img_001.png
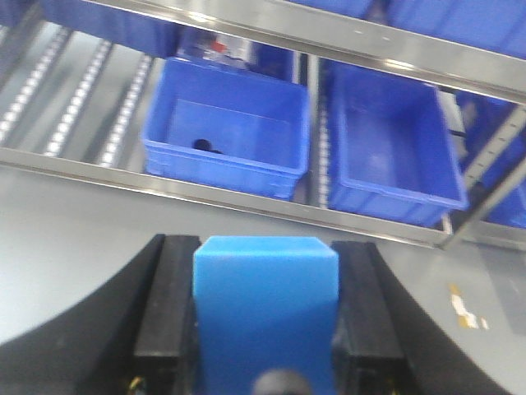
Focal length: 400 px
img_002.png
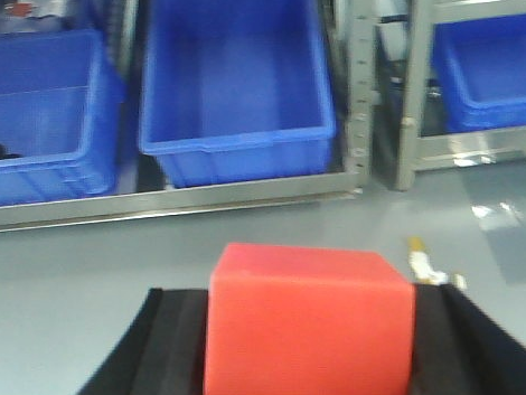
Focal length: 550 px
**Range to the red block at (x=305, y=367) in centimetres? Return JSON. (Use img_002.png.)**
{"estimate_cm": 9.7}

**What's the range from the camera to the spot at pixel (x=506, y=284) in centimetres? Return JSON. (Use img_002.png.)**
{"estimate_cm": 119.2}

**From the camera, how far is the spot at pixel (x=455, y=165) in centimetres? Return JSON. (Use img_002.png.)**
{"estimate_cm": 128.4}

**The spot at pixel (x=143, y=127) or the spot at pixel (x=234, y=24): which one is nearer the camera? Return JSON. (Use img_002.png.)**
{"estimate": "spot at pixel (x=143, y=127)"}

